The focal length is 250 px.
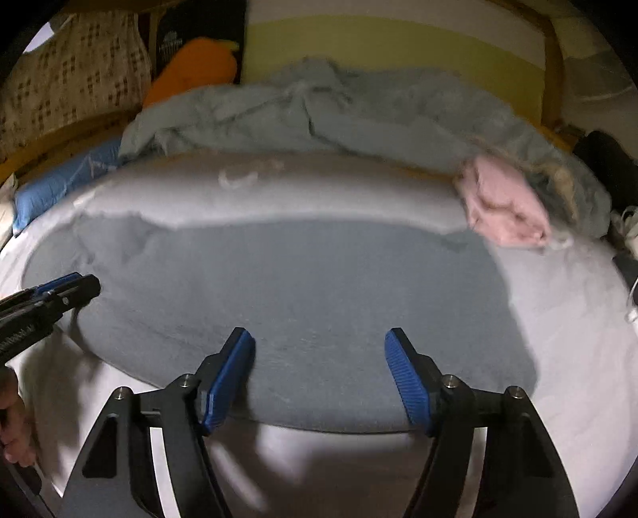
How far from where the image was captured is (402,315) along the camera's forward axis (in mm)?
134

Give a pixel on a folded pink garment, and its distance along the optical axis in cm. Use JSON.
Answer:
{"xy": [502, 207], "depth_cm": 22.8}

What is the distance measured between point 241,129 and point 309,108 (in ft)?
0.630

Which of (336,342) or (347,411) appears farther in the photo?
(336,342)

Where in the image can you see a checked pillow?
(67,79)

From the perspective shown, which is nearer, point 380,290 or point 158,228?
point 380,290

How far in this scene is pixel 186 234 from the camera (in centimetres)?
20.0

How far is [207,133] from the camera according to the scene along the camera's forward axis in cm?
56.1

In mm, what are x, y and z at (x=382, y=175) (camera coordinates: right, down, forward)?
(107, -154, 376)

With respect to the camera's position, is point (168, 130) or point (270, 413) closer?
point (270, 413)

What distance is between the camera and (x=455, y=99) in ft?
1.660

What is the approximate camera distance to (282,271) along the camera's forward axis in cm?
16.3

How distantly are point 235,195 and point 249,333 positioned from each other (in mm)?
241

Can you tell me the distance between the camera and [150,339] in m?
0.120

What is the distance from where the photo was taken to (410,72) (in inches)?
23.52

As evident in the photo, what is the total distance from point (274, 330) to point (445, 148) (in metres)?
0.463

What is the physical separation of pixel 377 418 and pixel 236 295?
10.8 centimetres

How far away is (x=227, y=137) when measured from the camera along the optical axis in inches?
21.59

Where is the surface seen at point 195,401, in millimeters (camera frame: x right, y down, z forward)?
(-41, 45, 66)
